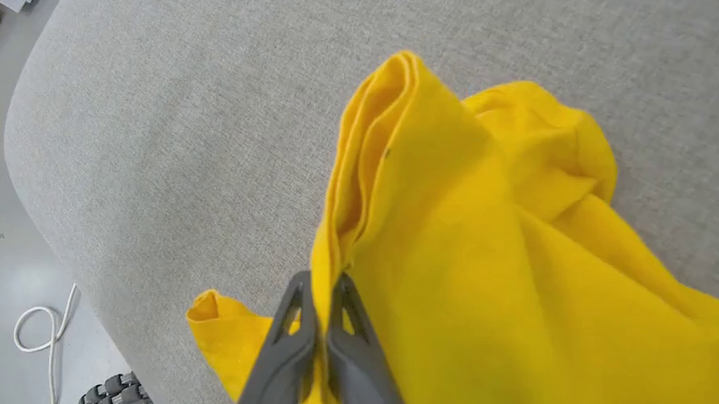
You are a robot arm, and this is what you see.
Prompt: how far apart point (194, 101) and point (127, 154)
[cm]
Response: 6.2 centimetres

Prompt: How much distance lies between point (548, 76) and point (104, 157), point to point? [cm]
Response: 26.4 centimetres

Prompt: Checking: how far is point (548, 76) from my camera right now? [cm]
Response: 16.1 centimetres

